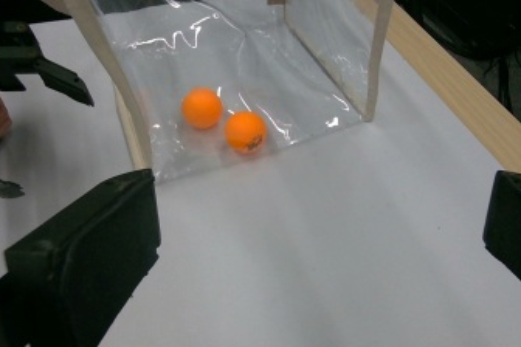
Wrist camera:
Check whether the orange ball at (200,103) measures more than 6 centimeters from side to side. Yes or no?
no
